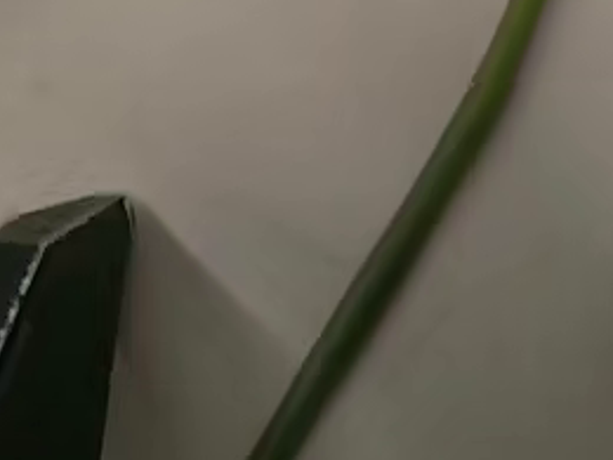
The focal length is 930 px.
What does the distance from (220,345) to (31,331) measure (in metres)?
0.03

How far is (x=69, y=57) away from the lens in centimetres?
11.0

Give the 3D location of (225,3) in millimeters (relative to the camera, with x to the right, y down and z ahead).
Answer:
(-10, -27, 110)

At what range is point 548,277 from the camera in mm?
102

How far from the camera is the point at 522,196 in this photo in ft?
0.34

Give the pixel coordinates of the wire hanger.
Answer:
(446, 161)

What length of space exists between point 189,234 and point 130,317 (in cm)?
1.1

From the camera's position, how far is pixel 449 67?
0.355 ft

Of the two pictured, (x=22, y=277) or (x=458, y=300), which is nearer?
(x=22, y=277)

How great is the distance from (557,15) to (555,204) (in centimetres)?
2.3

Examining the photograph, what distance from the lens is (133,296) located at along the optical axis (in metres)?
0.10

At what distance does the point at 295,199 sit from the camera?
0.10 metres

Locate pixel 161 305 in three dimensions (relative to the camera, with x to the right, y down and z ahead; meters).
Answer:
(-0.016, 0.008, 0.103)

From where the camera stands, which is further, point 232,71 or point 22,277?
point 232,71

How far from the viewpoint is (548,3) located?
0.11 m

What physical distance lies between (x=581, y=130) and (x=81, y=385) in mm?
62

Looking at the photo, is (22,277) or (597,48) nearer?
(22,277)

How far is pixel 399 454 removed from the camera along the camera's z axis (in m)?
0.10
